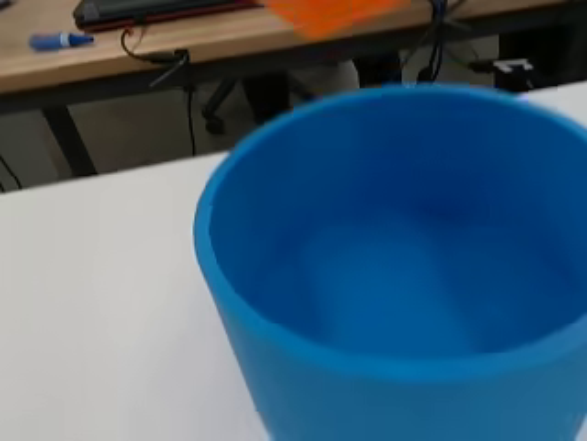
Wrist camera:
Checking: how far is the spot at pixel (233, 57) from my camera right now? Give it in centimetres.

About 90.1 cm.

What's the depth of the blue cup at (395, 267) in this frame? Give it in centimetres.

About 31.3 cm.

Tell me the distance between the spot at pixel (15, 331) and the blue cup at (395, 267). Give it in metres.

About 0.221 m.

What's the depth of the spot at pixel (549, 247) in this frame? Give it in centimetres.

About 26.9 cm.

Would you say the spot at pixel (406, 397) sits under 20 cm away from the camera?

Yes.

